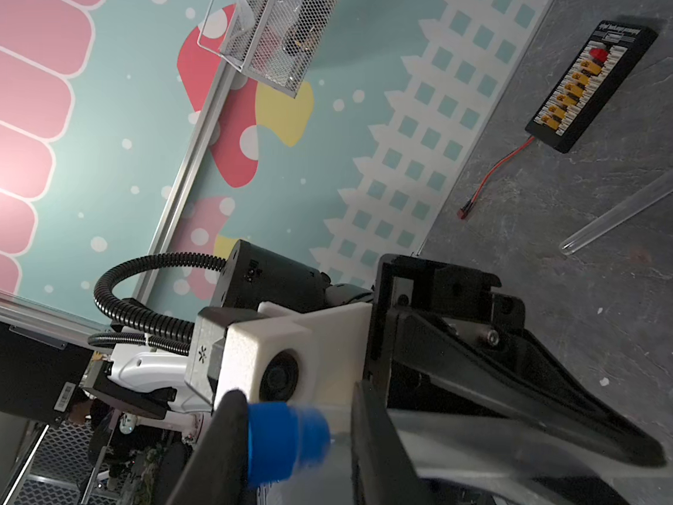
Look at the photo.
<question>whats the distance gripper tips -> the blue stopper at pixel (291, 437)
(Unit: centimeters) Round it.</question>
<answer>1 centimeter</answer>
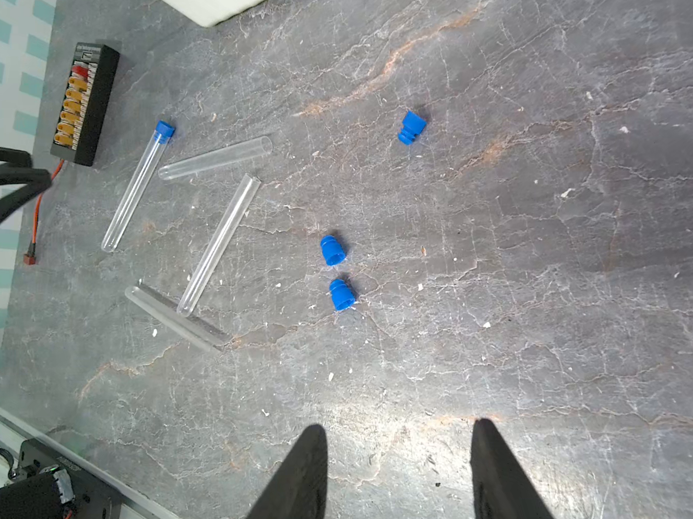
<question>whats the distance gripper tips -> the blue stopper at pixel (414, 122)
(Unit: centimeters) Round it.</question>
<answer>22 centimeters</answer>
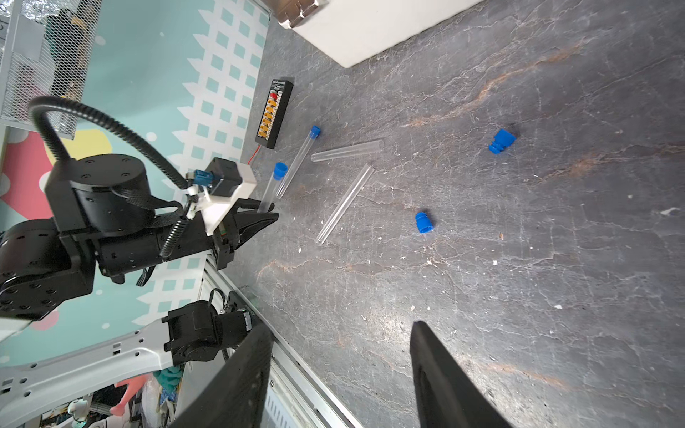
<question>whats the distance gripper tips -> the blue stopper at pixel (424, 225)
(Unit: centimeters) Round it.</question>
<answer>21 centimeters</answer>
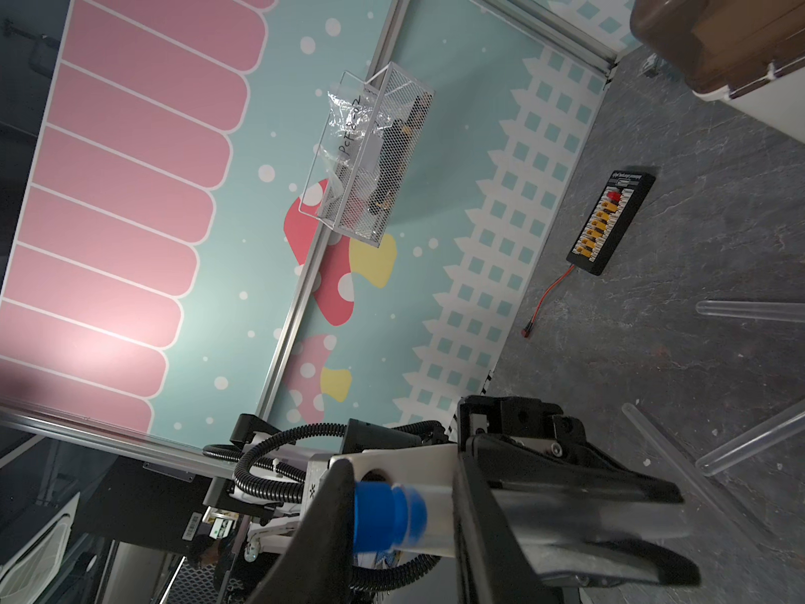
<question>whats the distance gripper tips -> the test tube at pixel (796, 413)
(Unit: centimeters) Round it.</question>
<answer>35 centimeters</answer>
